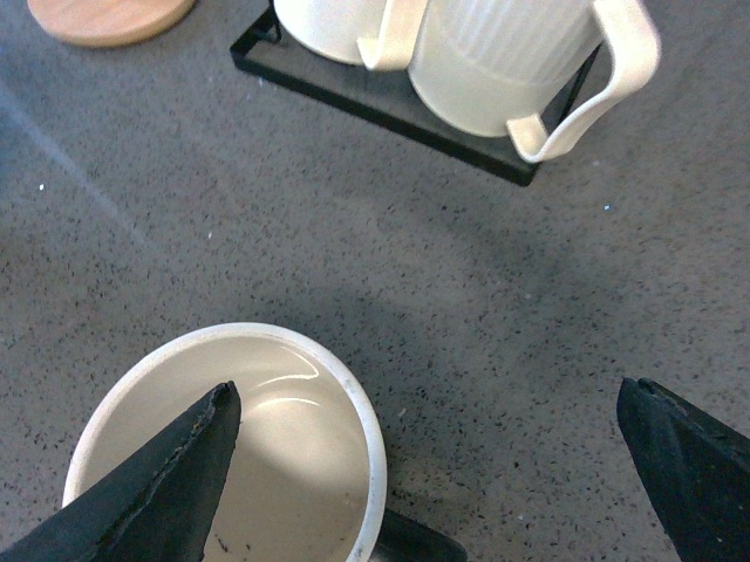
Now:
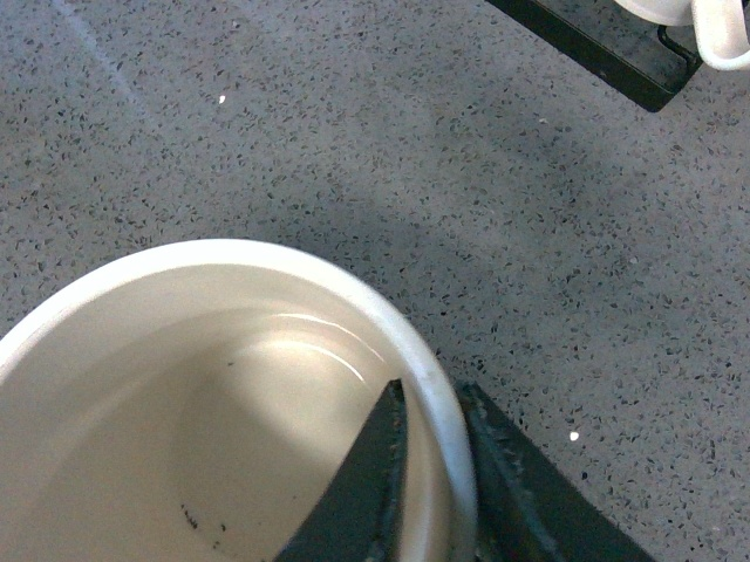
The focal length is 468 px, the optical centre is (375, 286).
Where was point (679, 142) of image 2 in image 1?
[547, 204]
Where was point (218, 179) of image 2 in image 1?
[213, 292]
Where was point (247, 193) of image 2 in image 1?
[236, 298]
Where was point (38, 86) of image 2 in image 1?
[79, 249]
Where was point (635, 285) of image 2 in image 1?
[532, 313]
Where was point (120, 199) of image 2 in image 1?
[144, 318]
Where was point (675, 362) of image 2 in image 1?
[572, 366]
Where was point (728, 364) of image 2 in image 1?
[613, 360]
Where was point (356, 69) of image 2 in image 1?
[303, 196]
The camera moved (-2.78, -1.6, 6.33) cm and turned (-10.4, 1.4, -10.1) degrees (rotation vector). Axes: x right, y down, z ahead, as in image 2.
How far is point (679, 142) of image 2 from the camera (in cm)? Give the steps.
Same point in image 1: (547, 204)
Lens distortion: small
With the camera's turn undone = (547, 204) rotated by (10.4, -1.4, 10.1) degrees = (561, 147)
Shift in x = 561 - 679 = -118 px
Pixels from centre = 561 - 375 = 186 px
Depth = (focal length * move right - pixels from centre * move ahead) / shift = (468 * (-2.78) - 186 * 6.33) / (-118) = (-1301.04 - 1177.38) / (-118) = -2478.42 / (-118) = 21.0 cm
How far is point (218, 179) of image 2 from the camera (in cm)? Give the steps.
Same point in image 1: (213, 292)
Lens distortion: small
With the camera's turn undone = (213, 292) rotated by (10.4, -1.4, 10.1) degrees = (206, 176)
Shift in x = 206 - 218 = -12 px
Pixels from centre = 206 - 375 = -169 px
Depth = (focal length * move right - pixels from centre * move ahead) / shift = (468 * (-2.78) - (-169) * 6.33) / (-12) = (-1301.04 - (-1069.77)) / (-12) = -231.27 / (-12) = 19.3 cm
